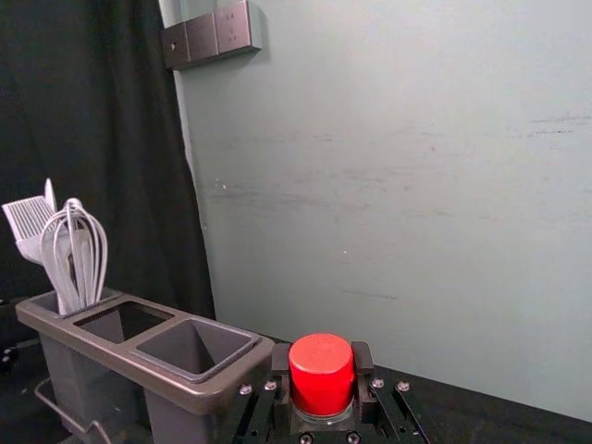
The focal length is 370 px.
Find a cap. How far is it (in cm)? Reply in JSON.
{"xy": [321, 373], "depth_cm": 13.7}
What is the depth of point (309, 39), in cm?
69.3
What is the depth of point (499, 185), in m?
0.58
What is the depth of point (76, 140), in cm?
77.0
